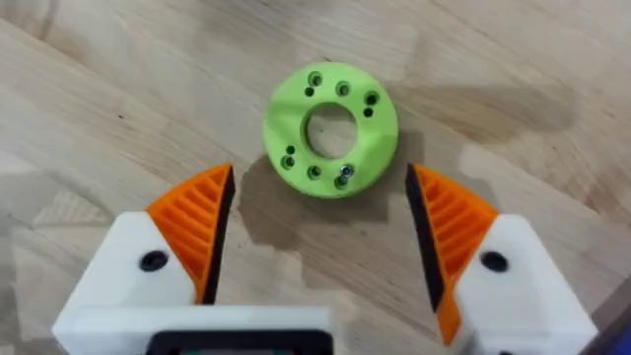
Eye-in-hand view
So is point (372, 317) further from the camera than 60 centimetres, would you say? nope
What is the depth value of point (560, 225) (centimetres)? ~24.8 centimetres
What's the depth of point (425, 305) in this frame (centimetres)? ~26.3 centimetres
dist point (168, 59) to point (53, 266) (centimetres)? ~19.2 centimetres
